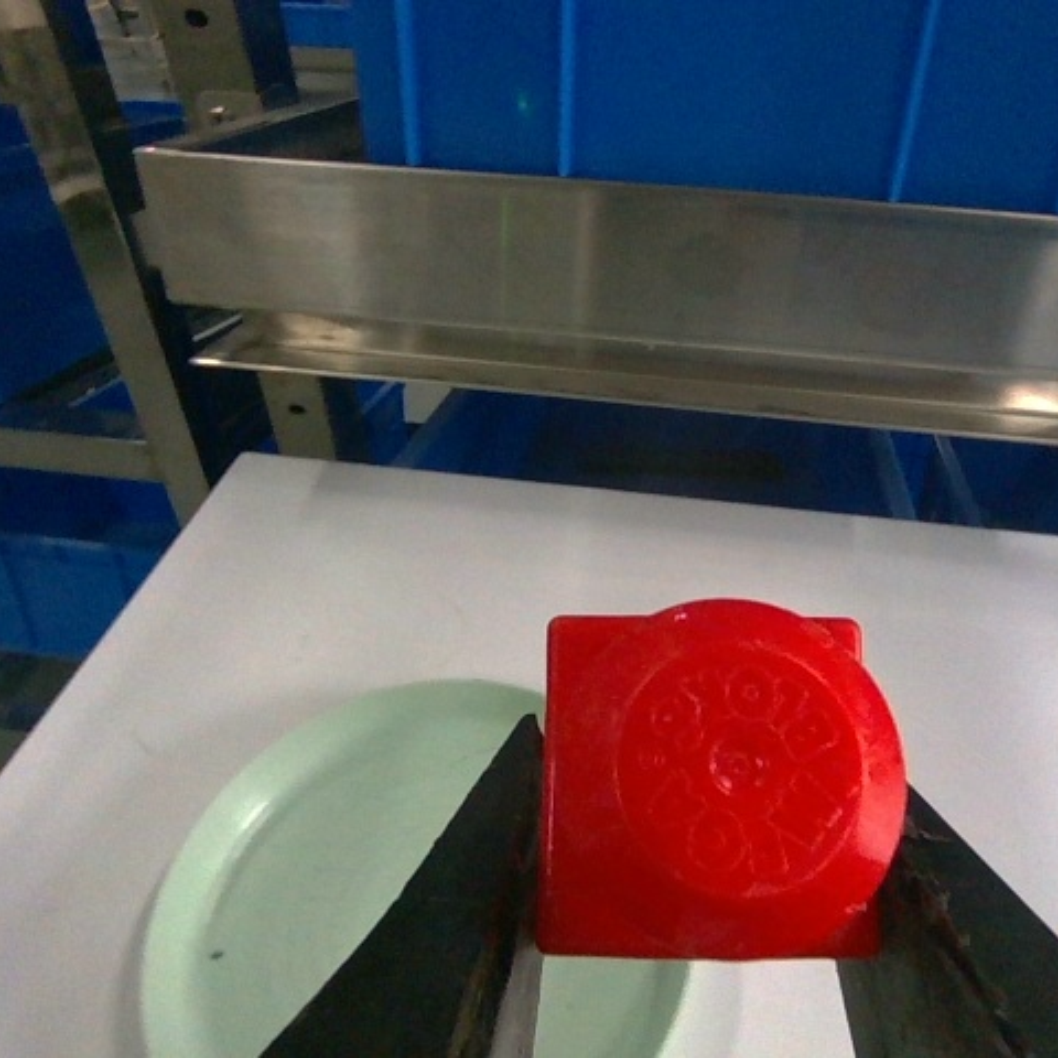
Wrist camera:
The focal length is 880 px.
Starting from the centre of the picture, which direction leads away from the green plate located at (305, 884), right or left? -> Right
For the red block located at (719, 772) to be deleted by the crop, which half of the frame should be trimmed off, right or left? -> Right
